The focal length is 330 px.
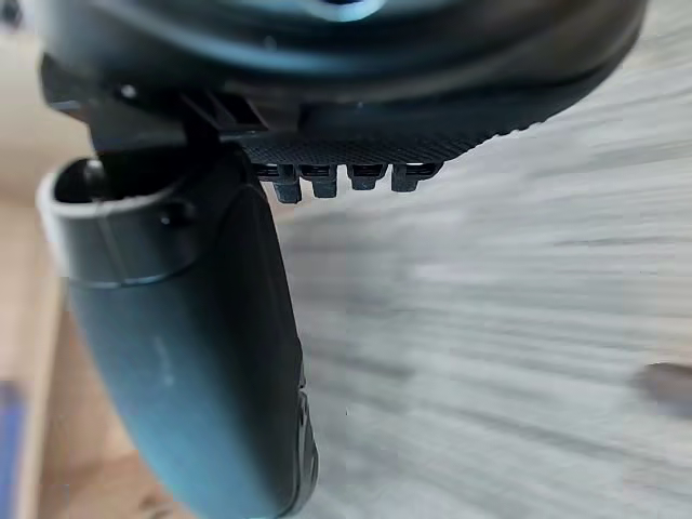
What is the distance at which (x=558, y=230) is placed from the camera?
53.7cm

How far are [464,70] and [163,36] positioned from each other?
0.129 ft

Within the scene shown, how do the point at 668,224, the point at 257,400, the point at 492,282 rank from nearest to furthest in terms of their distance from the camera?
the point at 257,400 < the point at 668,224 < the point at 492,282

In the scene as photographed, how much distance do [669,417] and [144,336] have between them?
0.617 meters

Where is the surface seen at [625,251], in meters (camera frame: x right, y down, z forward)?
(0.406, -0.017, 0.478)

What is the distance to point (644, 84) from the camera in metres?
0.493

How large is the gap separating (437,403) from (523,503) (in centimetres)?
19.0

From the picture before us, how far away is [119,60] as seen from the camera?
0.142 feet

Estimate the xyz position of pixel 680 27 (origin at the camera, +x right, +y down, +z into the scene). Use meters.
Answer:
(0.506, -0.361, 0.472)

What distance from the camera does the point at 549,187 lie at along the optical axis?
55.6 centimetres

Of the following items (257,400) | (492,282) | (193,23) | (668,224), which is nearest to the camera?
(193,23)

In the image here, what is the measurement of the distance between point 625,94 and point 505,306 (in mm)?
386

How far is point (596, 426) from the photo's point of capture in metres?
0.466

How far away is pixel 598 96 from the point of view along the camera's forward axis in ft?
1.745

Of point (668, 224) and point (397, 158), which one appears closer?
point (397, 158)

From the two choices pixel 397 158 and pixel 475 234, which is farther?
pixel 475 234

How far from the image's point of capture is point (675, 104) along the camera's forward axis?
18.34 inches

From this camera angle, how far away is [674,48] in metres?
0.474

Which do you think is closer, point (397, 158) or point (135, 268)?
point (135, 268)

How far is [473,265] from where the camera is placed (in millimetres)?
615

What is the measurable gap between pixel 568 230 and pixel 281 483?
0.596 meters

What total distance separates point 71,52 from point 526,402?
2.080 feet

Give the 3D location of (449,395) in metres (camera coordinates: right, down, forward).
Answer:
(0.183, 0.247, 0.606)
